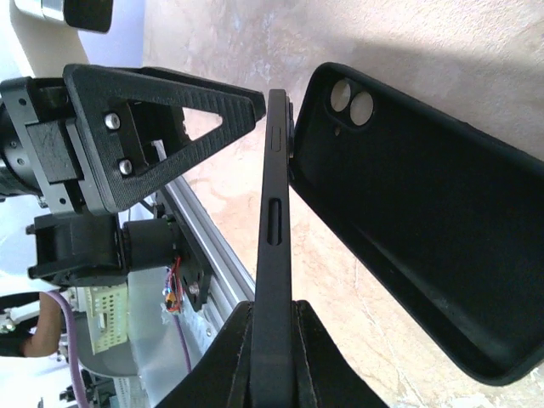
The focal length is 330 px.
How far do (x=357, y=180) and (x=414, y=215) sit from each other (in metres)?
0.037

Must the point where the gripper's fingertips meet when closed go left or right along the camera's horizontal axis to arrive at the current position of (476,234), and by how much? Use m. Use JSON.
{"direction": "right", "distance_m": 0.076}

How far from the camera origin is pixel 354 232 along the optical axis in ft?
0.575

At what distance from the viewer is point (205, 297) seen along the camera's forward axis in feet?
1.210

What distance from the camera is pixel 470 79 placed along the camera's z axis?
0.124m

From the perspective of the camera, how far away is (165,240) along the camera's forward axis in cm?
40.0

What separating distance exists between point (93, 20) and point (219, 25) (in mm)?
149

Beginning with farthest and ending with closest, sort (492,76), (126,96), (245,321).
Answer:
(126,96), (492,76), (245,321)

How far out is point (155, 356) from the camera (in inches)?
24.14

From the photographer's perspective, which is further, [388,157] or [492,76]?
[388,157]

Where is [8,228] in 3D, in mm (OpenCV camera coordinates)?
(-262, 26, 328)

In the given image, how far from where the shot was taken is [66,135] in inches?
5.71

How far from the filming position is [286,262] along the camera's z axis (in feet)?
0.251

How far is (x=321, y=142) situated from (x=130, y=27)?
507 millimetres

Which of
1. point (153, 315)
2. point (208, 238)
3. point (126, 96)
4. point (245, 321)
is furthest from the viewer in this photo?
point (153, 315)

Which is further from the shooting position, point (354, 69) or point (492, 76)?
point (354, 69)

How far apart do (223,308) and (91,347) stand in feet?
2.336

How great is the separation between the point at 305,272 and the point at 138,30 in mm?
531

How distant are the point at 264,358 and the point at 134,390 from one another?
101.9 centimetres

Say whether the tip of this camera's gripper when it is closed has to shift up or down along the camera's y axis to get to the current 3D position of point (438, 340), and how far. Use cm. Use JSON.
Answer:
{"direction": "down", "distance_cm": 2.2}

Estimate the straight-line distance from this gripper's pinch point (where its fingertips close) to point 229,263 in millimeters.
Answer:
242

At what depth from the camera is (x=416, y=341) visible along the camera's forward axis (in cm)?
15.2

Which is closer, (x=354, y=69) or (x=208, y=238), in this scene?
(x=354, y=69)

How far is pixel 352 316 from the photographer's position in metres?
0.186

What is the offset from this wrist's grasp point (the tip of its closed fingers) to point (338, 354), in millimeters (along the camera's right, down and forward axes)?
(12, -4, -32)

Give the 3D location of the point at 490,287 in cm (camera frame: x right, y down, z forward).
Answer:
(8.0, 3.2, 12.2)

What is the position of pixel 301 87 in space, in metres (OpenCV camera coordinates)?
(0.018, -0.071, 0.208)
